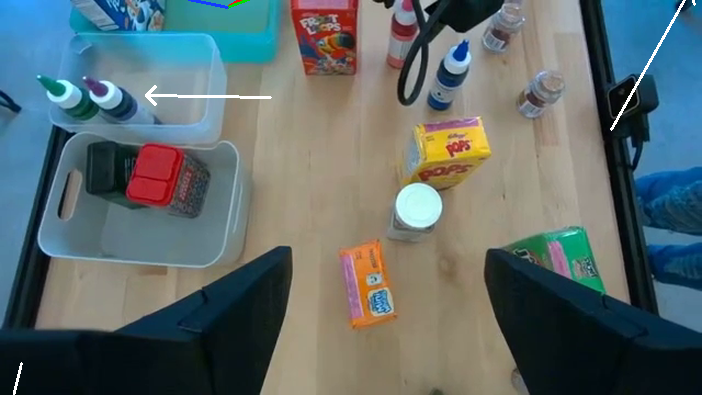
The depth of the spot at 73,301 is 17 inches.
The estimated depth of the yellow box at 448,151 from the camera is 13 inches.
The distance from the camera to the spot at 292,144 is 19 inches.
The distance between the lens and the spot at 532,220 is 18 inches.
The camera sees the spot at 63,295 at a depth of 17 inches.
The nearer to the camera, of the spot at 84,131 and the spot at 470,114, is the spot at 84,131.
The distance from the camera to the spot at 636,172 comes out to 52 inches.
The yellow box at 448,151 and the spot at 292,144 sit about 9 inches from each other.
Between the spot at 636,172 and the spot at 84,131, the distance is 65 inches.
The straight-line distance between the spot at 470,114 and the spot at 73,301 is 22 inches.
